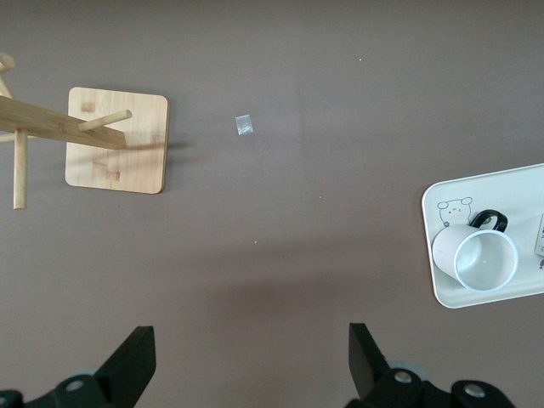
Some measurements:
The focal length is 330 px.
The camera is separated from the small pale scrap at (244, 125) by 54.0 centimeters.
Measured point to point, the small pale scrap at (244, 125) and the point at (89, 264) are 35.5 centimeters apart.
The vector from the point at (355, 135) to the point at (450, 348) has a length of 40.7 centimeters.
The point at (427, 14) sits 52.4 centimeters from the camera.
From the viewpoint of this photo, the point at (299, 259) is 55.9 centimeters away.
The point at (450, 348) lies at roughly 57.3 centimeters from the camera.
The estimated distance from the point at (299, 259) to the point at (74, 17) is 53.7 centimeters.
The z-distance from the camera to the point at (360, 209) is 55.2 centimeters.
